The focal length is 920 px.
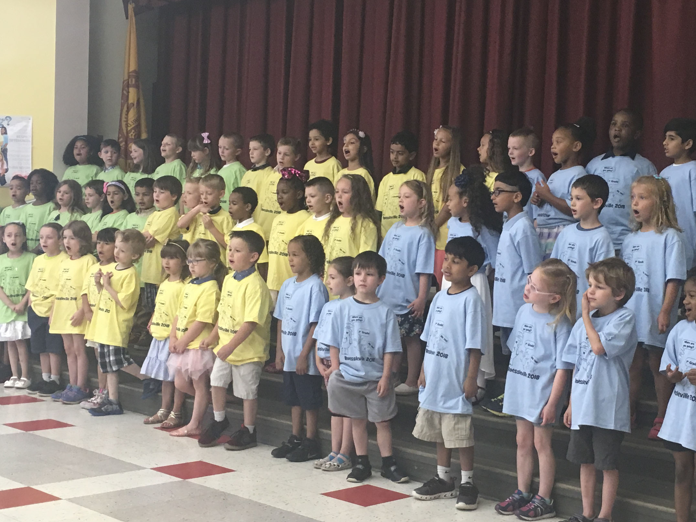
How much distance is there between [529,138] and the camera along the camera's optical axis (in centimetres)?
462

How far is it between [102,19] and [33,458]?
4917mm

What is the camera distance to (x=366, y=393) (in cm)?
410

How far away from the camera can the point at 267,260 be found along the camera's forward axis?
539 cm

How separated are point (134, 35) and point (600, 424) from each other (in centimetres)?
610

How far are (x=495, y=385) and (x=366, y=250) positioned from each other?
0.94 meters

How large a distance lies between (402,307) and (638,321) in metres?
1.25

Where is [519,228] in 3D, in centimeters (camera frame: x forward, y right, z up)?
(406, 76, 14)

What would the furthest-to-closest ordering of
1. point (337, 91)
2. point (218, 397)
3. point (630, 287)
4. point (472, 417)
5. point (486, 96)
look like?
1. point (337, 91)
2. point (486, 96)
3. point (218, 397)
4. point (472, 417)
5. point (630, 287)

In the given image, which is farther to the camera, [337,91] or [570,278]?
[337,91]

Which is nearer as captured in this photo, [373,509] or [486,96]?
[373,509]

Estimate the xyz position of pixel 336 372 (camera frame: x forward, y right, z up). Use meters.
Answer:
(4.15, -0.05, -0.50)

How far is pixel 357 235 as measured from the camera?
475cm

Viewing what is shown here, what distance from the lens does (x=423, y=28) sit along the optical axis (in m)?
6.32

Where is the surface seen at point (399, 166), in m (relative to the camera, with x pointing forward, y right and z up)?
(5.22, 0.29, 0.53)

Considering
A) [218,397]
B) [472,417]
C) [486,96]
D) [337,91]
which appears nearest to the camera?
[472,417]

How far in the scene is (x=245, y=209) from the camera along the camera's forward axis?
17.3ft

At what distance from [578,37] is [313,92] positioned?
2331mm

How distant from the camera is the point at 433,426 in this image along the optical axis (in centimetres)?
379

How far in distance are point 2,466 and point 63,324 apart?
1.76 m

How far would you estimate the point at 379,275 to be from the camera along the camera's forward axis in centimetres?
413

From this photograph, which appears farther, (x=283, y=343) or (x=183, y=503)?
(x=283, y=343)

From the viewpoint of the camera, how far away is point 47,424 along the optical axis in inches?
203
